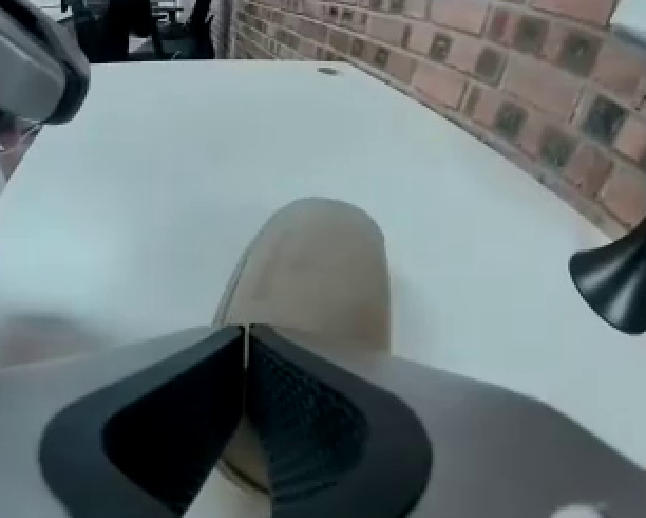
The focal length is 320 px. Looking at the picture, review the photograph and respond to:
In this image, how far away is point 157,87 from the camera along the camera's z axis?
0.406 metres

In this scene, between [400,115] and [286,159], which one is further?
[400,115]

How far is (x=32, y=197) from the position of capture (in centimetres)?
20.2

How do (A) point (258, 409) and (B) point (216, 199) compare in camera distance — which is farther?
(B) point (216, 199)

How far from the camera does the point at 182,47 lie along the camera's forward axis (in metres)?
1.565

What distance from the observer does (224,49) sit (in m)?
1.781

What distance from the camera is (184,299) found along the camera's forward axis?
18.9 centimetres

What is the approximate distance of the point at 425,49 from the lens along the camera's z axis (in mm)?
492

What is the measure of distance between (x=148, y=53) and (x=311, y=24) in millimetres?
1340

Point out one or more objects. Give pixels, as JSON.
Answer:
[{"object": "case", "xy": [307, 271]}]

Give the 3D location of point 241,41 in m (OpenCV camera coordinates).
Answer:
(-0.407, -1.176, 1.426)

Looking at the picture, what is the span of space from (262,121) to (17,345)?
0.351 m

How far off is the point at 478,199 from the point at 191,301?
303 millimetres

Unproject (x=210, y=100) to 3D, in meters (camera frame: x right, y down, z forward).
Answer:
(-0.159, -0.225, 0.399)

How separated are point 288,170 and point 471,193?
203 millimetres

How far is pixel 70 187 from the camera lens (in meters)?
0.222

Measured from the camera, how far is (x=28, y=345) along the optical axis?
13.8cm

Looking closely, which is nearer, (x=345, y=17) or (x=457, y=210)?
(x=457, y=210)
